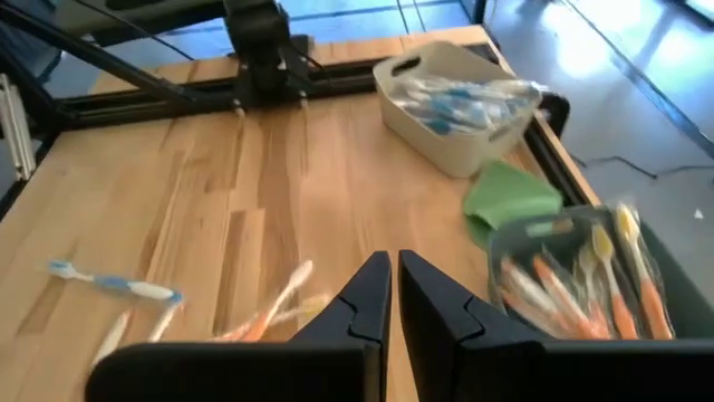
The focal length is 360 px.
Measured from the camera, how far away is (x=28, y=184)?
1.692 ft

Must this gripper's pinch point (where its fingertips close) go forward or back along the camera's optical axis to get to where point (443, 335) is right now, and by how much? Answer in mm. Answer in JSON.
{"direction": "back", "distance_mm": 45}

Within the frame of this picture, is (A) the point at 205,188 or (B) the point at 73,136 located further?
(B) the point at 73,136

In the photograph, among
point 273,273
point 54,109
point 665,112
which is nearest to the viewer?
point 273,273

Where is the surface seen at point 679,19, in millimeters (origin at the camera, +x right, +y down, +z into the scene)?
(2074, -1198, 2345)

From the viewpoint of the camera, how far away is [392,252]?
0.406m

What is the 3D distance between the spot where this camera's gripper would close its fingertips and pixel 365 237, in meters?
0.314

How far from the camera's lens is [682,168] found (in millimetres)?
1560

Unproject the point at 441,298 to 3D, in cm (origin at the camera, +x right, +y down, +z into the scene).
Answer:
(1.6, 1.9, 7.3)

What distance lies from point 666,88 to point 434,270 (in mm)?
2506

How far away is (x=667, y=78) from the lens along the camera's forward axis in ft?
6.441

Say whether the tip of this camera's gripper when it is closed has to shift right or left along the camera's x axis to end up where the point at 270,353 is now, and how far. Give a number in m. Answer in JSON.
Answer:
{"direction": "left", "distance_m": 0.019}

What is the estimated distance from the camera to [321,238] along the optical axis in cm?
42.5

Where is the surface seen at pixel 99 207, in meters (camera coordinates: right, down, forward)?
(-0.354, 0.006, 0.479)

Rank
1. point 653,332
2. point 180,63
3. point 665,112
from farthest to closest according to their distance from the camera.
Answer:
point 665,112 → point 180,63 → point 653,332

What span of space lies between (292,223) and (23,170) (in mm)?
427

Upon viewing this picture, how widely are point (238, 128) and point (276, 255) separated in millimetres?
252

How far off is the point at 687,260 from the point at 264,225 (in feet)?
5.089

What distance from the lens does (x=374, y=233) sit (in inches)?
16.69

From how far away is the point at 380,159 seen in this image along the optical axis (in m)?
0.502

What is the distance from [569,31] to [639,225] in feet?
8.603

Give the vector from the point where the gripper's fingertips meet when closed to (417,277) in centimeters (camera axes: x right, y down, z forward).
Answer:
(0.2, -0.1, -2.6)

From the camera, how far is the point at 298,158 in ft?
1.688

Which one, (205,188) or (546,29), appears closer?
(205,188)

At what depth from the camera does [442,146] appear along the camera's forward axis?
1.462 feet

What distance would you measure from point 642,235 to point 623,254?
0.078 ft

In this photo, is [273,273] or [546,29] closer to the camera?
[273,273]
